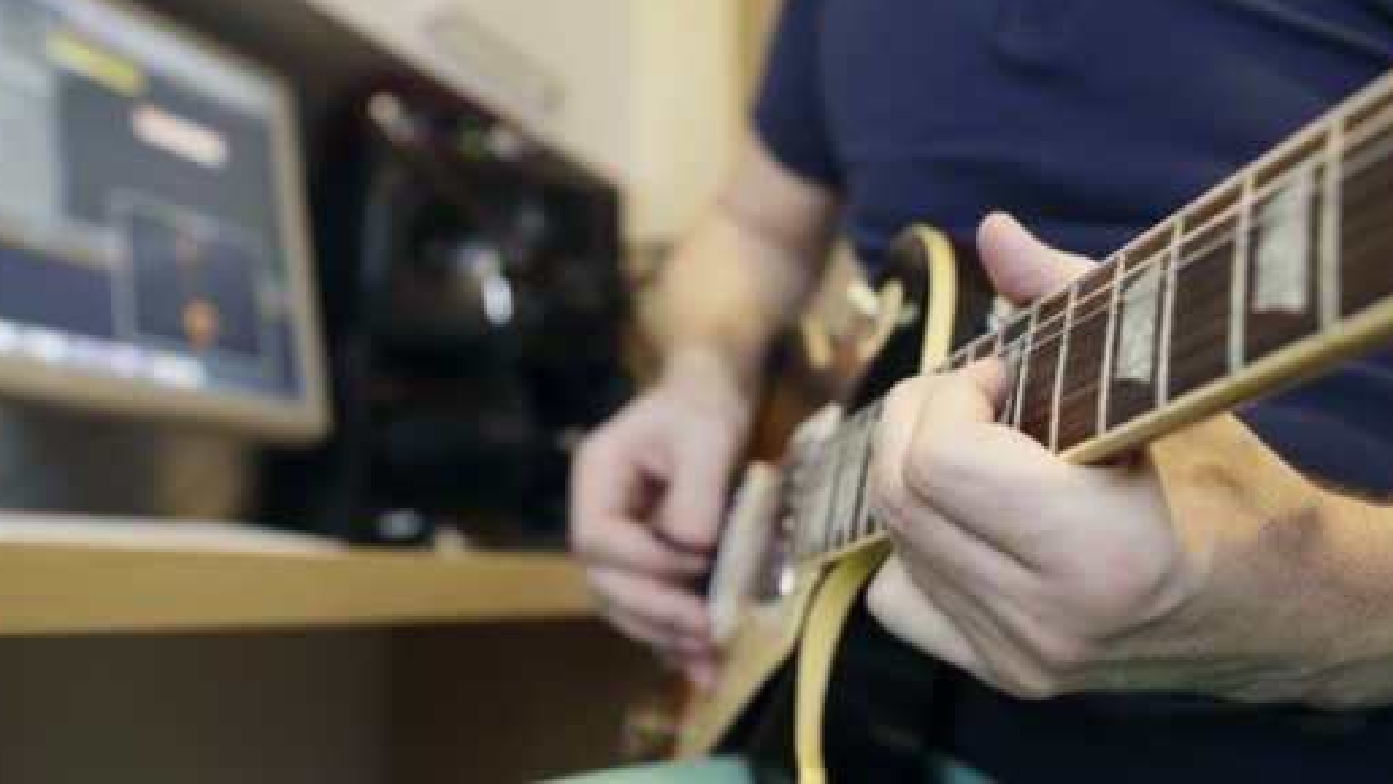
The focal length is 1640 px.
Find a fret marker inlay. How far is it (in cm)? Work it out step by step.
Position in the image: (1286, 247)
Edges: (1278, 309), (1296, 168)
Apparent size = √((1296 − 1278)² + (309 − 168)²) = 142 px
Physical size ≈ 3.0 cm
Depth = focal length × physical size ÷ apparent size = 1640 × 3.0 ÷ 142 = 34.6 cm
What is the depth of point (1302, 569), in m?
0.42
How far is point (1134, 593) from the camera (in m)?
0.39
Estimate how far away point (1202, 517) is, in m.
0.40
